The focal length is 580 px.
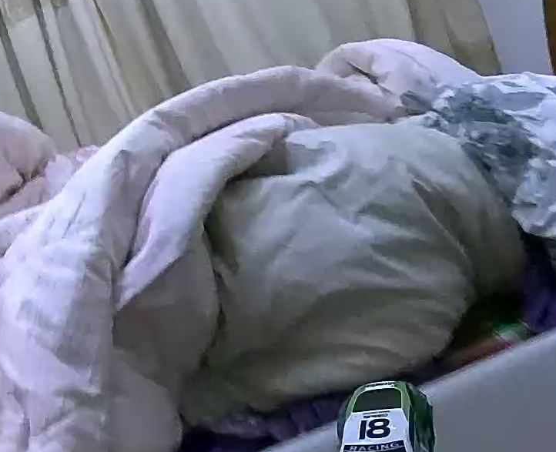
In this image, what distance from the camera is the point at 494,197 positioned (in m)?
0.59

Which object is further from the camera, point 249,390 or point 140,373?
point 249,390

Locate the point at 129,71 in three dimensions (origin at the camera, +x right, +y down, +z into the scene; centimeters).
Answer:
(-49.7, -52.1, 181.8)

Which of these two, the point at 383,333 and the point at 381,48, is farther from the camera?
the point at 381,48

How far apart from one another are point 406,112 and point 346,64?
0.665 ft

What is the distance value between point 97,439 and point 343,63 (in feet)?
2.31

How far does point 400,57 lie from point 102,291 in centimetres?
60.2

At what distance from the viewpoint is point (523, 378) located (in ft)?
1.13

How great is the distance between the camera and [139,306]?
47.6 centimetres

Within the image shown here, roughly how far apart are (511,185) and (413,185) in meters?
0.12

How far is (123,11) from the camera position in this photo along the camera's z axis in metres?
1.78

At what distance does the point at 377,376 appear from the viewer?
53.0 centimetres

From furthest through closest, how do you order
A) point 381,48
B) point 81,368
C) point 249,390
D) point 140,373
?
1. point 381,48
2. point 249,390
3. point 140,373
4. point 81,368

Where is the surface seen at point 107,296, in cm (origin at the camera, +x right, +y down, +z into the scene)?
(-14.4, 5.4, 46.7)

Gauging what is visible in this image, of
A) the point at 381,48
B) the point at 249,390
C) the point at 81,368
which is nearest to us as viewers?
the point at 81,368

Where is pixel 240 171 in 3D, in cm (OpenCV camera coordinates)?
(-3.6, -5.2, 54.7)

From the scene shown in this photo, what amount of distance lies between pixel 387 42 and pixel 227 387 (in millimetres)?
624

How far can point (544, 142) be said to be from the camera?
59.1 centimetres

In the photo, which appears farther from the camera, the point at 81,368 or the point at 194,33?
the point at 194,33

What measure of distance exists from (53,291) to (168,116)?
7.99 inches

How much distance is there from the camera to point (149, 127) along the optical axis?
0.54 metres

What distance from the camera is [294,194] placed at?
53.4cm

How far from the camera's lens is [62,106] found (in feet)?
5.86
